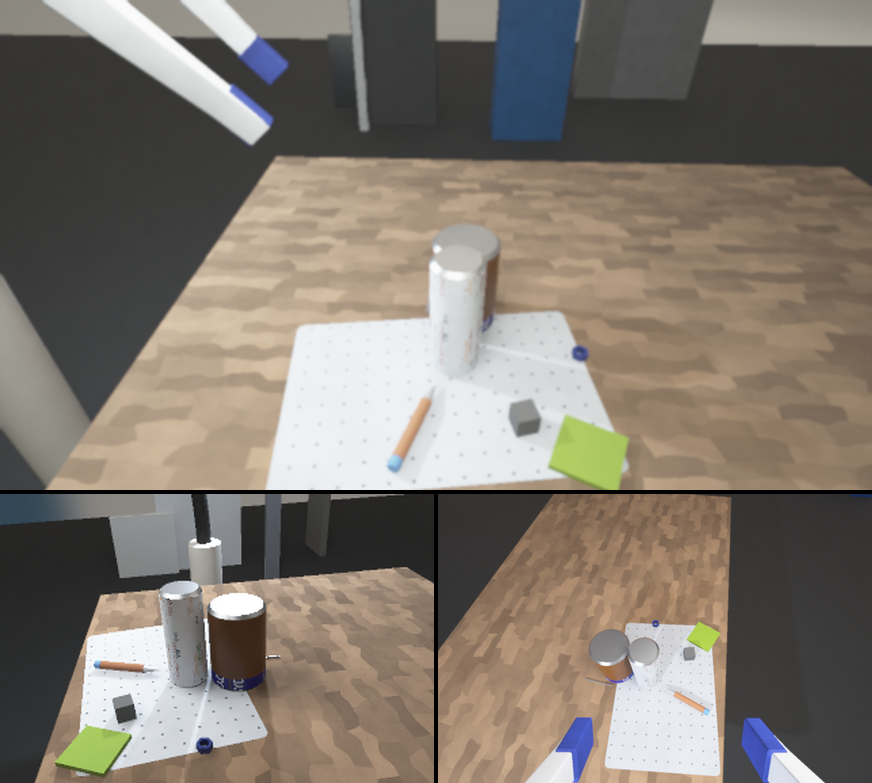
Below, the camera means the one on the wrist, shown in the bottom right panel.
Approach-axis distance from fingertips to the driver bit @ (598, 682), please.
Approximately 311 millimeters.
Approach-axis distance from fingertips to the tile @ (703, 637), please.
Approximately 371 millimeters.
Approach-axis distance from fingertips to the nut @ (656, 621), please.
Approximately 405 millimeters.
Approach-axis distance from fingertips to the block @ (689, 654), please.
Approximately 327 millimeters.
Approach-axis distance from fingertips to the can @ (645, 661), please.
Approximately 203 millimeters.
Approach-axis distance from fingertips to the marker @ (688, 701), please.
Approximately 269 millimeters.
